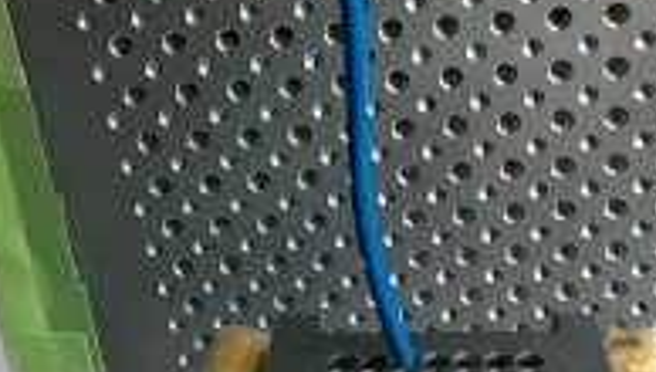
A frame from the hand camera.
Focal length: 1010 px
What's the depth to the point at column 248, row 302?
A. 439 mm
B. 1105 mm
C. 1753 mm
D. 697 mm
-> A
Tell me the distance from the viewpoint to the point at column 451, row 167.
A. 166 mm
B. 391 mm
C. 255 mm
D. 108 mm
-> B
Tell me the distance from the viewpoint to the point at column 174, row 86.
A. 134 mm
B. 667 mm
C. 228 mm
D. 390 mm
-> D
Give the 3D distance separating the point at column 316, row 52 and the point at column 248, row 302.
A. 175 mm
B. 253 mm
C. 121 mm
D. 367 mm
-> C
What distance separates the point at column 316, row 52 from the camera?
A. 201 mm
B. 377 mm
C. 707 mm
-> B
The point at column 147, row 147 — depth?
A. 889 mm
B. 409 mm
-> B
Is the point at column 150, row 309 nearer than 190 mm to the camera or not?
A. No
B. Yes
-> A
Depth of the point at column 49, row 147 from the viewer?
A. 871 mm
B. 413 mm
C. 93 mm
D. 196 mm
-> B
